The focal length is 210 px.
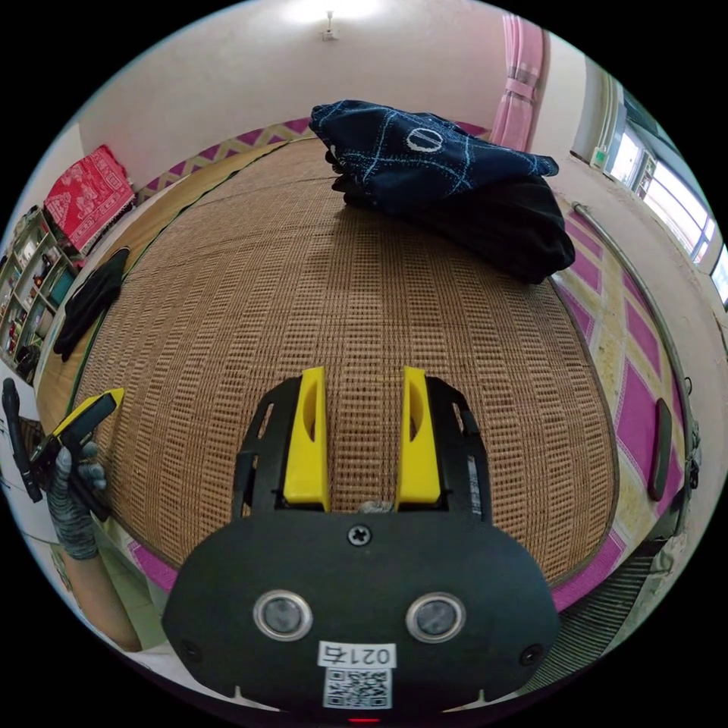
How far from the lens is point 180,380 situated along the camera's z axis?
8.42 inches

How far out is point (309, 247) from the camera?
30.0cm

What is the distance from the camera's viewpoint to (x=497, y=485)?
16.4cm

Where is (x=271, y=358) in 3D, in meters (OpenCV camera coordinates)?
(-0.104, -0.013, 0.223)

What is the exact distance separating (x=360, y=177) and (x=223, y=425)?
0.352 meters

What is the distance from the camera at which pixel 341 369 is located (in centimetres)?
21.5

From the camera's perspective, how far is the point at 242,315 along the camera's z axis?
0.250 m

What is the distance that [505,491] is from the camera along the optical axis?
0.161 metres

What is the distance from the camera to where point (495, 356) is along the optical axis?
21.8 centimetres

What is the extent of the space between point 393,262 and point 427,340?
134mm

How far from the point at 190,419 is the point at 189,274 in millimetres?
291

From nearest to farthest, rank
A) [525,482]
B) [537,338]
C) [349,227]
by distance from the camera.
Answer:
[525,482] < [537,338] < [349,227]

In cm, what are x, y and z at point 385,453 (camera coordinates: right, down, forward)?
(1.8, 7.4, 18.2)

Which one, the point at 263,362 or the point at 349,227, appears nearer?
the point at 263,362

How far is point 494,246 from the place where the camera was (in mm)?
252

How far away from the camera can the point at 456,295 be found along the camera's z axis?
25.4 centimetres

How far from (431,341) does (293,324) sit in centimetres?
16.0

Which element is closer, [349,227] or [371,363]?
[371,363]

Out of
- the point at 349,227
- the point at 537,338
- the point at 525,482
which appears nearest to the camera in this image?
the point at 525,482

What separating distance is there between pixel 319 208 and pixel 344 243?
158 millimetres

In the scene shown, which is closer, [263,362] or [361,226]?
[263,362]

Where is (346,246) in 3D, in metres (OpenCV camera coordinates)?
(-0.029, -0.190, 0.297)

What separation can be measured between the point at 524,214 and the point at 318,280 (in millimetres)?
297
